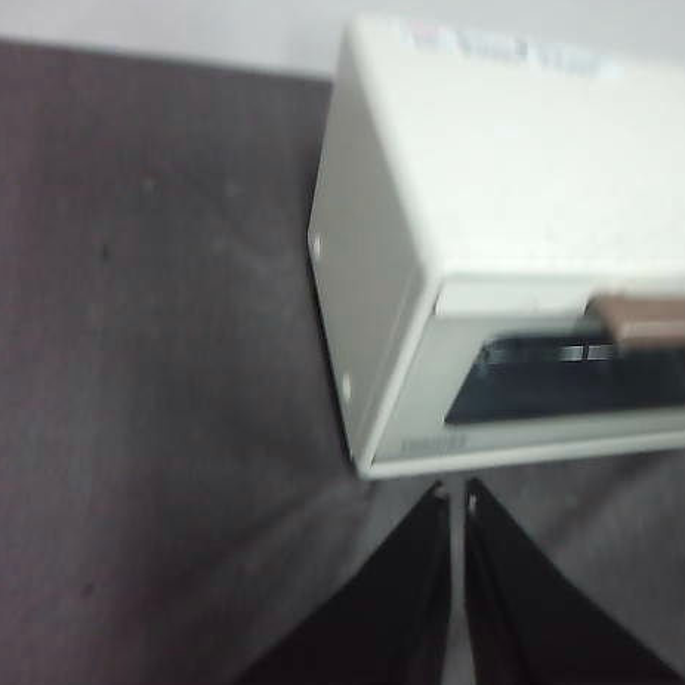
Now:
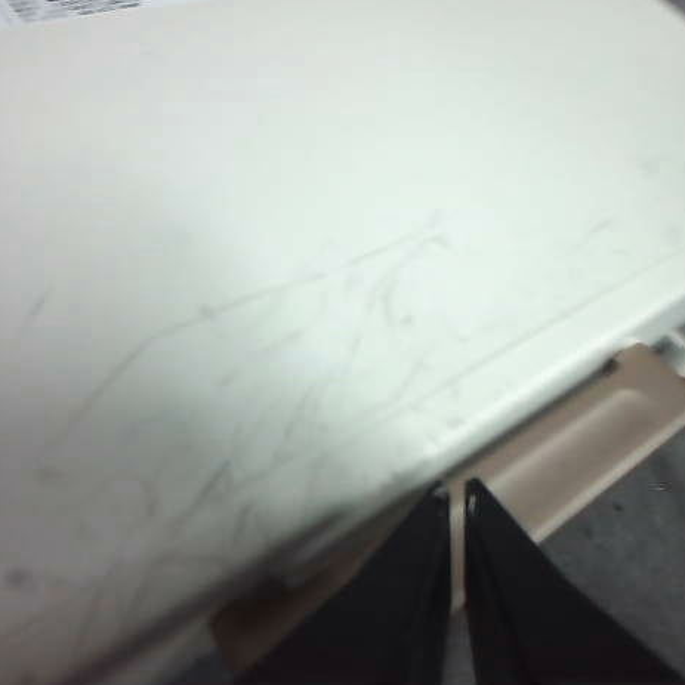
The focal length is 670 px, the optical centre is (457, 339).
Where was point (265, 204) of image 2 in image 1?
[639, 159]
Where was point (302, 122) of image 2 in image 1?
[658, 134]
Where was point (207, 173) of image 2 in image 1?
[615, 139]
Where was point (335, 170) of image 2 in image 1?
[672, 158]
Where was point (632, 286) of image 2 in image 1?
out of view
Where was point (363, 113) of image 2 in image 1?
out of view
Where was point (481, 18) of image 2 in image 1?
out of view
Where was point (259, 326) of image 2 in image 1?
[634, 199]
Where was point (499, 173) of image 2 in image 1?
out of view
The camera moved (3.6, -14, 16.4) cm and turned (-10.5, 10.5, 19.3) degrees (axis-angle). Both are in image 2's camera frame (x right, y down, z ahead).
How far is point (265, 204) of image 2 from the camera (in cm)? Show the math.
In image 1: (639, 159)
Lens distortion: small
With the camera's turn undone = (639, 159) rotated by (10.5, -10.5, -19.3) degrees = (429, -6)
Parallax in y = -6 − 204 = -210 px
Pixels from centre = -6 − 339 = -345 px
Depth = (focal length × move down − pixels from centre × move ahead) ÷ parallax = (670 × (-14) − (-345) × 16.4) ÷ (-210) = (-9380 − (-5658)) ÷ (-210) = -3722 ÷ (-210) = 17.7 cm
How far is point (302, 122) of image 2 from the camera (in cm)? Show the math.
In image 1: (658, 134)
Lens distortion: small
With the camera's turn undone = (658, 134) rotated by (10.5, -10.5, -19.3) degrees = (439, -39)
Parallax in y = -39 − 122 = -161 px
Pixels from centre = -39 − 339 = -378 px
Depth = (focal length × move down − pixels from centre × move ahead) ÷ parallax = (670 × (-14) − (-378) × 16.4) ÷ (-161) = (-9380 − (-6199.2)) ÷ (-161) = -3180.8 ÷ (-161) = 19.8 cm
